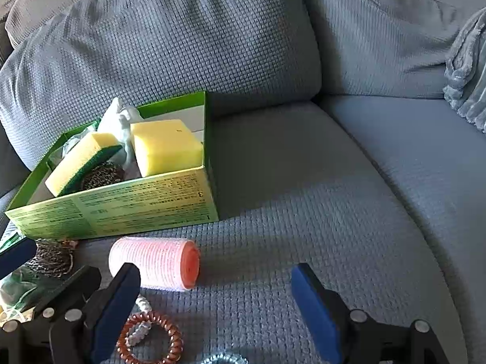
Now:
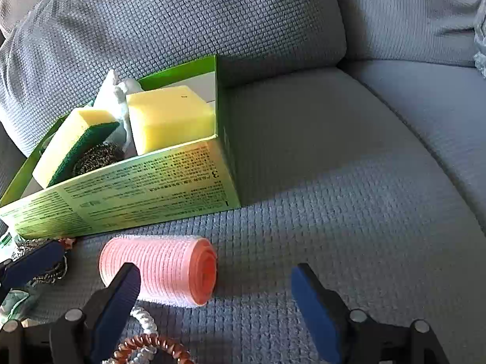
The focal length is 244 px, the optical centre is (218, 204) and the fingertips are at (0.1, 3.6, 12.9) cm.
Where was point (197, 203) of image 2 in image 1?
[185, 216]
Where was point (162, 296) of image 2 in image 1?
[157, 283]
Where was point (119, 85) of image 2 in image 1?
[123, 113]
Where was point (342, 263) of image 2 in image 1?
[294, 263]
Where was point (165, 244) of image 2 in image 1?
[160, 245]
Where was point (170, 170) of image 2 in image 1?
[167, 189]
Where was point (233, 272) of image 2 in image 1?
[212, 268]
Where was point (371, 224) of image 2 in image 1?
[320, 235]
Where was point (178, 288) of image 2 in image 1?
[170, 278]
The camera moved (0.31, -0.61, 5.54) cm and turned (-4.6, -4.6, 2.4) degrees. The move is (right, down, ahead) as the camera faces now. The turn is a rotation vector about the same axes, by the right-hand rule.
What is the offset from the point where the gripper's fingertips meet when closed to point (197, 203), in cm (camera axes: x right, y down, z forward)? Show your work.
Match in image 1: (185, 216)
Lens distortion: small
Corrected for the turn = (185, 216) rotated by (4.6, 4.6, -2.4) degrees = (205, 197)
Parallax in x = 205 - 197 = 8 px, too small to triangulate
Estimated depth ≈ 18.3 cm
Right of the camera = (x - centre x) × depth / focal length = (197 - 218) × 18.3 / 244 = -1.6 cm
Down from the camera = (y - centre y) × depth / focal length = (203 - 204) × 18.3 / 244 = -0.1 cm
From the fingertips = (right, down, depth) - fingertips = (-1.6, -0.1, 18.3) - (0.1, 3.6, 12.9) = (-1.7, -3.7, 5.4) cm
Is that point where the fingertips would close? no
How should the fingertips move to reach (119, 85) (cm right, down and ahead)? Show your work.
Match in image 1: (123, 113)
Lens distortion: too large to triangulate
Estimated depth ≈ 24.1 cm
Right of the camera ≈ -11.3 cm
Down from the camera ≈ -13.7 cm
From the fingertips = (right, down, depth) - fingertips = (-11.3, -13.7, 24.1) - (0.1, 3.6, 12.9) = (-11.4, -17.3, 11.2) cm
Is that point where the fingertips would close? no
